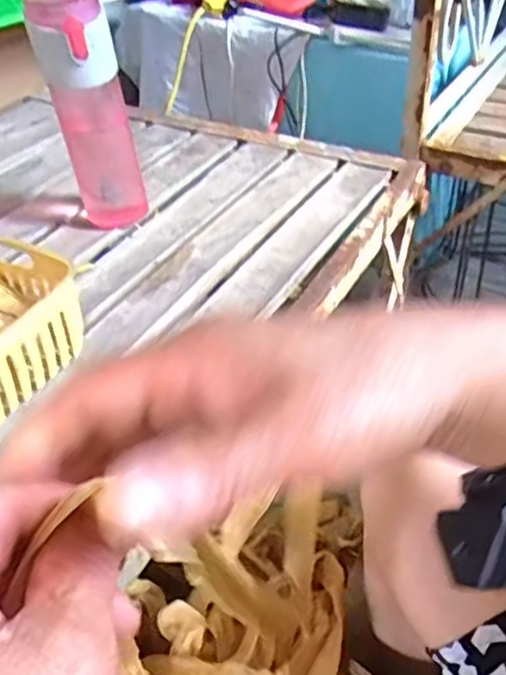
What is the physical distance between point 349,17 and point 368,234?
0.65m

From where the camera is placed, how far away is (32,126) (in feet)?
3.27

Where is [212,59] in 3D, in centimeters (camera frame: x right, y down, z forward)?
(-7.1, -52.5, 137.9)

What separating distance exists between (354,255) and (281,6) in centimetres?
81.2

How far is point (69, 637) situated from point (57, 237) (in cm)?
64.9

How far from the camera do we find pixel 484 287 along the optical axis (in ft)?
4.54

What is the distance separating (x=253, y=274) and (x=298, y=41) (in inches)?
28.92

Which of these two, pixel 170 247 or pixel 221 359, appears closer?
pixel 221 359

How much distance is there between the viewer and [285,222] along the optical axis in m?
0.77

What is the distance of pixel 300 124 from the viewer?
1.35 m

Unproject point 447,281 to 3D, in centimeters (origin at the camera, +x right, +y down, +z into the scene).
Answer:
(40.0, -11.3, 137.8)

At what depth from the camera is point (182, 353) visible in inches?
7.93

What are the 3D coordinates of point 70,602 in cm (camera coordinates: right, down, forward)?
(-4.3, 6.3, 16.1)

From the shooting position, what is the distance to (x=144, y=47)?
4.829 feet

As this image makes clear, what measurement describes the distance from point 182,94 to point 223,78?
0.324 ft

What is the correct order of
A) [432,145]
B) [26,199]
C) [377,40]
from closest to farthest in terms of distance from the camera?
[26,199]
[432,145]
[377,40]

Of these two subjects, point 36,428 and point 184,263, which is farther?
point 184,263

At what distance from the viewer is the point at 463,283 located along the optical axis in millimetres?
1377

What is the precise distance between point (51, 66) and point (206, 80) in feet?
2.53

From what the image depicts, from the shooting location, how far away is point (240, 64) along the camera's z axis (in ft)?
4.45

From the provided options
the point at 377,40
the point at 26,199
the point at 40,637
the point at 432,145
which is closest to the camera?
the point at 40,637

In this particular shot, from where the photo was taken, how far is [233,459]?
0.18 meters

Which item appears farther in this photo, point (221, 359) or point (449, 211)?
point (449, 211)
